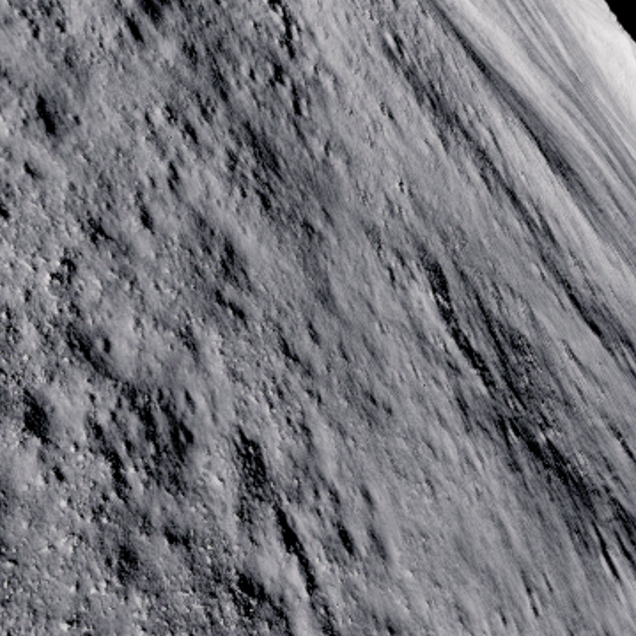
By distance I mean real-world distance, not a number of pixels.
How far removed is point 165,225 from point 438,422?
7768 millimetres

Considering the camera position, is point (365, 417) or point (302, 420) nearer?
point (302, 420)

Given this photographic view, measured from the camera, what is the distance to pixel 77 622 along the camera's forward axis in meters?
6.77

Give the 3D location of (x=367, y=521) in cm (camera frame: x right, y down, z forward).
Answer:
(92, 348, 1058)

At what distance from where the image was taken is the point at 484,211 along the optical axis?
25120 millimetres

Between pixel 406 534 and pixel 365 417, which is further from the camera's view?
pixel 365 417

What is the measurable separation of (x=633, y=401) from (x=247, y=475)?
23621mm

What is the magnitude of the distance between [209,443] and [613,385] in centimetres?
2249

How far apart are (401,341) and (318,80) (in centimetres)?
974

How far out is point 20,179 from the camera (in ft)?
28.7

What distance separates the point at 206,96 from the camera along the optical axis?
1337 cm

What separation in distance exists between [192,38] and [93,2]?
9.10 ft

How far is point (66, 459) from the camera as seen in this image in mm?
7489

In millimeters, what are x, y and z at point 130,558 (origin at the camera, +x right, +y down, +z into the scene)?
(-2216, 2803, 7476)

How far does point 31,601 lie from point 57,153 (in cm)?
650

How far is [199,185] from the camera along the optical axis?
1180 cm

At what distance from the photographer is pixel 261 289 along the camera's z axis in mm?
11631

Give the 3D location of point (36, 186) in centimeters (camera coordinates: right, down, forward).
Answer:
(-435, -209, 888)

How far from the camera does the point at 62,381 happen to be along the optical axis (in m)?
7.90

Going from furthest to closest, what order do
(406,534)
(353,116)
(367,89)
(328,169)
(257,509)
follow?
(367,89), (353,116), (328,169), (406,534), (257,509)

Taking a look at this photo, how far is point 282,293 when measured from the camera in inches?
475

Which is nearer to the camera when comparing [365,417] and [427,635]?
[427,635]

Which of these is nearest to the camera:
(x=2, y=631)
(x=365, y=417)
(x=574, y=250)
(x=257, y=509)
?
(x=2, y=631)
